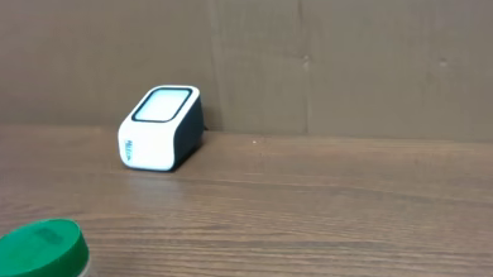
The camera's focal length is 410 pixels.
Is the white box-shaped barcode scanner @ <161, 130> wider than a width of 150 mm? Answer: No
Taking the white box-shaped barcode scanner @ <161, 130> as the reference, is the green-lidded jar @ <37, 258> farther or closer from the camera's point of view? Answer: Closer
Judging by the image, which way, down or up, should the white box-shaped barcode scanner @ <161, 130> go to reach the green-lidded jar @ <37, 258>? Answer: Down
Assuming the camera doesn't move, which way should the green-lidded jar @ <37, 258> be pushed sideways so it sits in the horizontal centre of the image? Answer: Right
